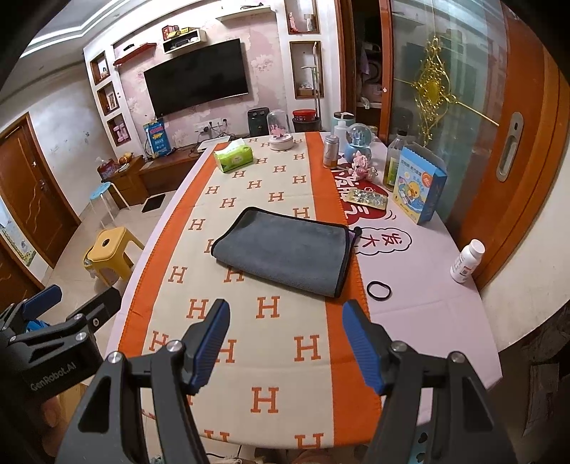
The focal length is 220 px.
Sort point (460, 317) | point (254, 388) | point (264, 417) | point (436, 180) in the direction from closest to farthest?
point (264, 417), point (254, 388), point (460, 317), point (436, 180)

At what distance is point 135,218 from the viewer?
1964 mm

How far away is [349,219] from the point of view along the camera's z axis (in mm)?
545

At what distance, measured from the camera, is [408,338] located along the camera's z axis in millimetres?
325

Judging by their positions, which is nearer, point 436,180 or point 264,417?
point 264,417

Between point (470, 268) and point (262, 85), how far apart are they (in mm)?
2247

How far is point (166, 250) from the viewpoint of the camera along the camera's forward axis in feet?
1.76

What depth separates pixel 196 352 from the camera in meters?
0.08

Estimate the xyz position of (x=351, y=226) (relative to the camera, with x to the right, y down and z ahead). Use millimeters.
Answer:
(163, -46, 529)

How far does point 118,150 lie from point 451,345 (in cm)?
328.4

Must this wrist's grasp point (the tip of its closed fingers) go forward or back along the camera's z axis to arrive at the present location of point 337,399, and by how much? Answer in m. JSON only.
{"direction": "forward", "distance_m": 0.146}

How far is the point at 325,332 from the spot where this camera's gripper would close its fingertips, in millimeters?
267

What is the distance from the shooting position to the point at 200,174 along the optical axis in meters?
0.81

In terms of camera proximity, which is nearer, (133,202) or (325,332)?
(325,332)

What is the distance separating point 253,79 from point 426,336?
234.7cm

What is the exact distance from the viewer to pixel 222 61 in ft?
4.85

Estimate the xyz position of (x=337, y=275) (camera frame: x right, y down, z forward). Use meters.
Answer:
(0.098, 0.058, 0.408)

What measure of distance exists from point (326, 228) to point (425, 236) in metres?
0.27

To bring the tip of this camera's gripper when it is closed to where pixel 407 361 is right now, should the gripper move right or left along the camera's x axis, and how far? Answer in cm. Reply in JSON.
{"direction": "right", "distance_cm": 4.9}

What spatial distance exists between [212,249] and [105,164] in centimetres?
244.5

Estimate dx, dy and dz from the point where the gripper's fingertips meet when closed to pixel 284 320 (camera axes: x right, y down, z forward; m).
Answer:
(-0.004, 0.102, 0.253)

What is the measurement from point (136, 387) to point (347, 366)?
1.080ft

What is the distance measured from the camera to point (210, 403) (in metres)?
0.28

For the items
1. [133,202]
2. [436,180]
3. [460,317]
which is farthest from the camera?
[133,202]

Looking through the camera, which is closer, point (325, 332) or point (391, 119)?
point (325, 332)

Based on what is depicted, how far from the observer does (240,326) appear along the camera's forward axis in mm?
381

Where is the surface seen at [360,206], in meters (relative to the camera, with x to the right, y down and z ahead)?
(0.207, -0.106, 0.578)
